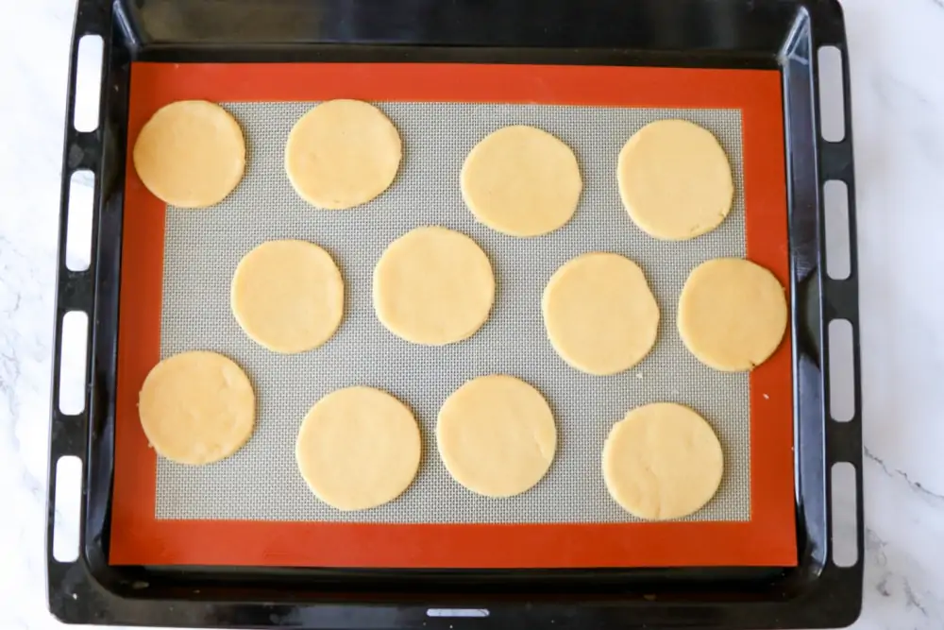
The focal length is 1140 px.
Could a parallel gripper set to 30 inches close around the silicone baking mat?
A: Yes
B: No
A
Could a parallel gripper set to 6.5 inches close around the round cookie dough near (358, 449)?
A: No
B: Yes
B
